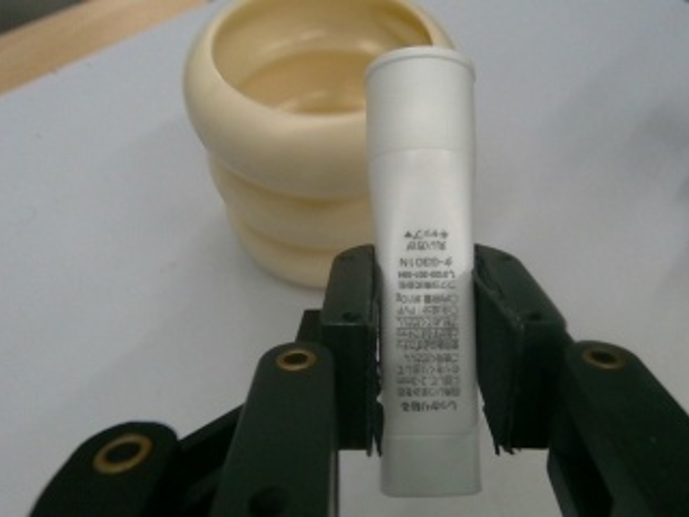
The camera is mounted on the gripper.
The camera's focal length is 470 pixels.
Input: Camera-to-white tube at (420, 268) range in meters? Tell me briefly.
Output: Close to 0.084 m.
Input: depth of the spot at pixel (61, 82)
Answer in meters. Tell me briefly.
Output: It's 0.306 m away.
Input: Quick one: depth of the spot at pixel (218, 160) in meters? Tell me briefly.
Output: Approximately 0.165 m.
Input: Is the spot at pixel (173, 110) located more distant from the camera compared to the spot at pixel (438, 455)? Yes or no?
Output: Yes
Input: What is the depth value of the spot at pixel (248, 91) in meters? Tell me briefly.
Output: About 0.207 m.
